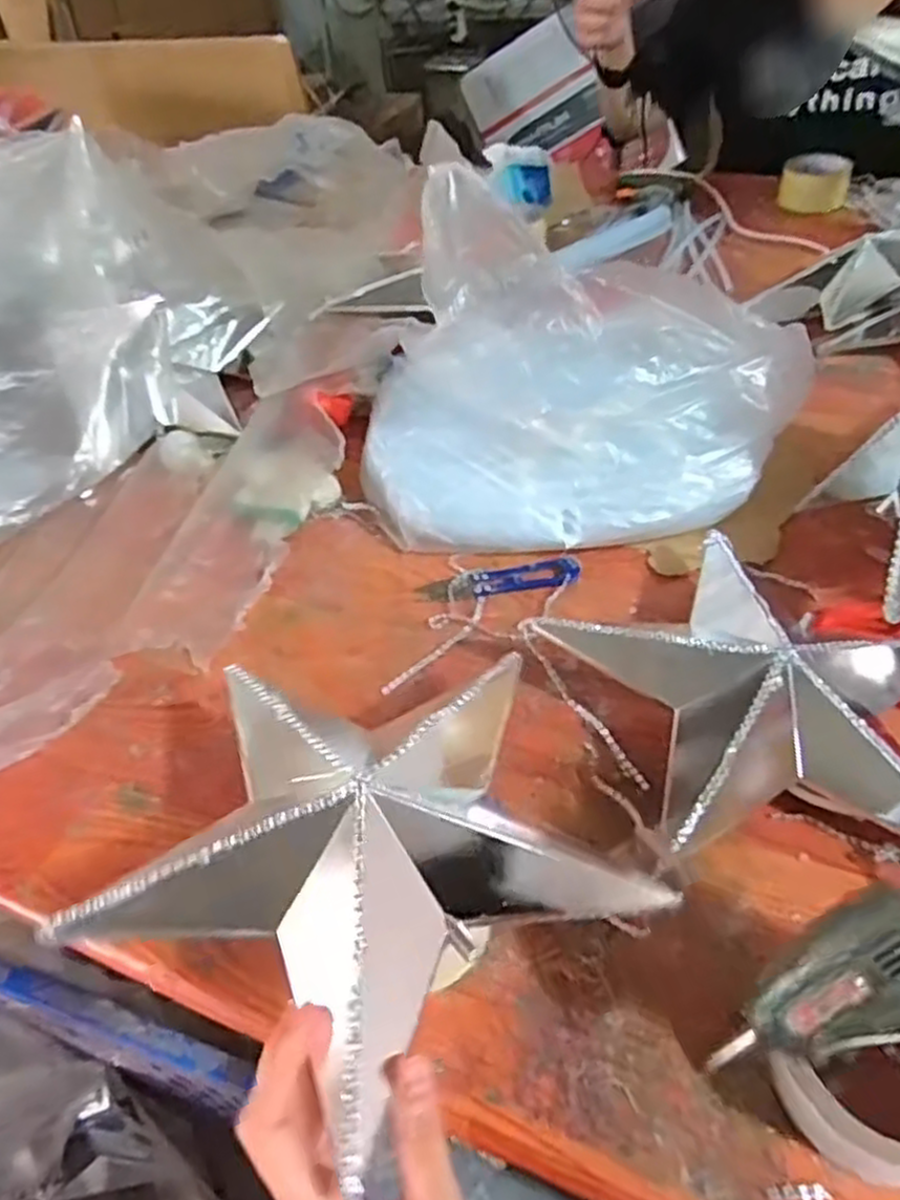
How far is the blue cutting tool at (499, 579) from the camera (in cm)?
58.7
